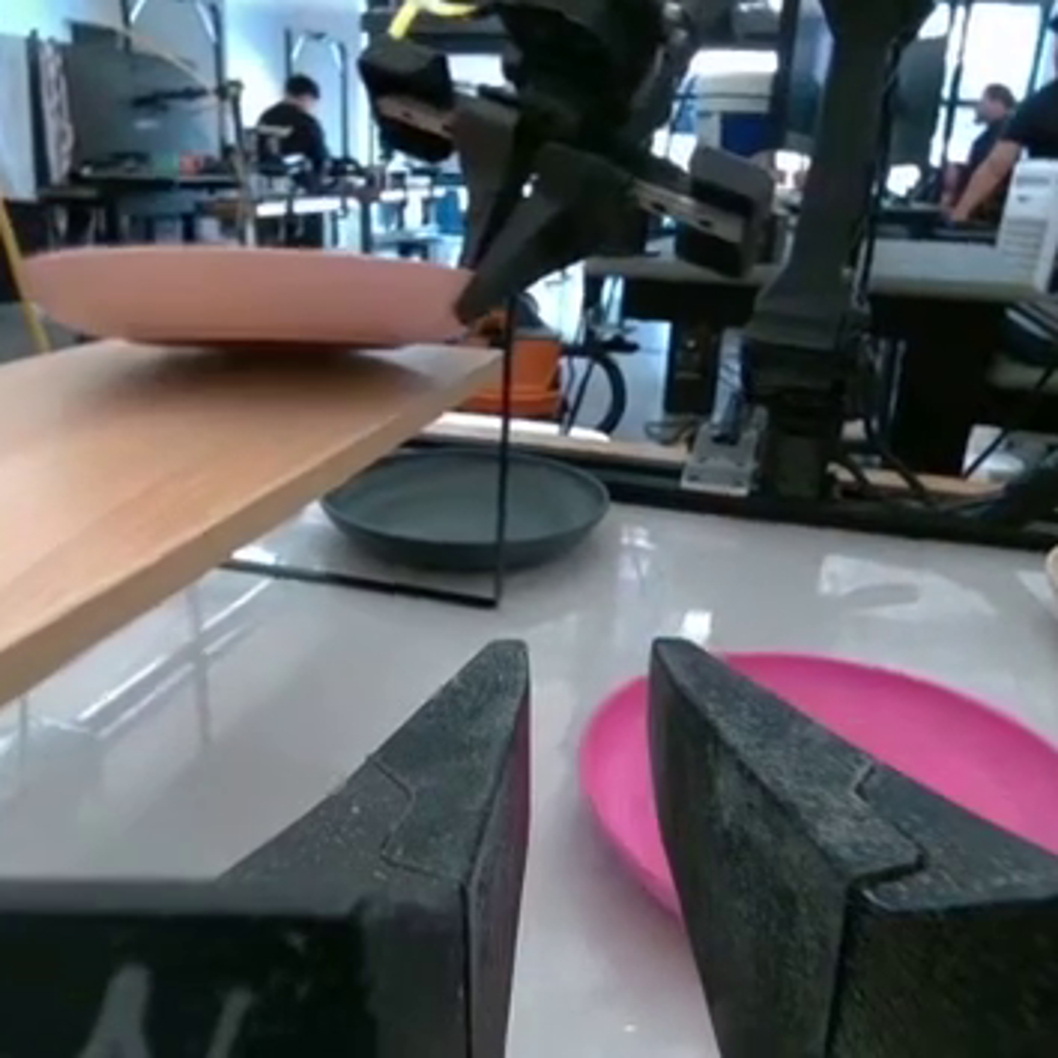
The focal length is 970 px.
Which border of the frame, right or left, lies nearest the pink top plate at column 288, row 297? left
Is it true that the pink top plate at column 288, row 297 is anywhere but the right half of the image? yes
